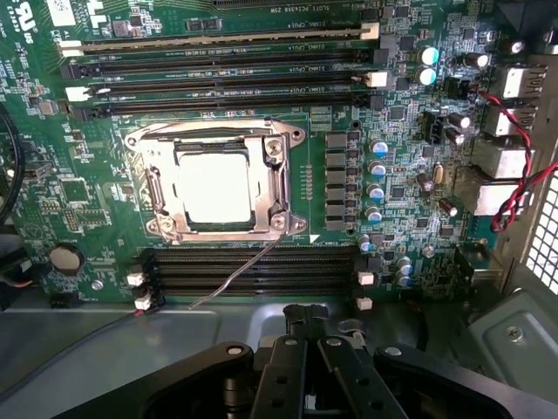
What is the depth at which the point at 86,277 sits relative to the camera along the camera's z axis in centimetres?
24.7

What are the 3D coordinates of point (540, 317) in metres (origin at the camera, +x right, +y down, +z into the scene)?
(0.123, 0.049, 0.160)

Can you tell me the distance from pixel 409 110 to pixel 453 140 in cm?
2.8

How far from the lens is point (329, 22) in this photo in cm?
16.6

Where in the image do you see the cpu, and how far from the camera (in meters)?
[213, 185], 0.200 meters

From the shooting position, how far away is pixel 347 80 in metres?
0.174

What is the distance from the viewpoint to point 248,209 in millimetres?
206

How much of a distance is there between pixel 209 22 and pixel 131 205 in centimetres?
11.9

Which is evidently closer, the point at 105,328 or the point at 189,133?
the point at 189,133

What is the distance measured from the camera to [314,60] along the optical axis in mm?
173

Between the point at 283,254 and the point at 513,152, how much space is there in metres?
0.137

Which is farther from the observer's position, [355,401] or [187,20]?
[187,20]

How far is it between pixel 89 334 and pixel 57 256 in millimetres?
58

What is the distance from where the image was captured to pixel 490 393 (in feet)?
0.254

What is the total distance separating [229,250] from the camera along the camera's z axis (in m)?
0.226

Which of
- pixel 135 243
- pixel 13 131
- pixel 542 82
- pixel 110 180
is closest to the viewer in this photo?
pixel 542 82

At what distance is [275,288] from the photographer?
23.7 centimetres

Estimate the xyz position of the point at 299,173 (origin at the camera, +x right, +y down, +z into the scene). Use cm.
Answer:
(1.2, -2.4, 20.2)
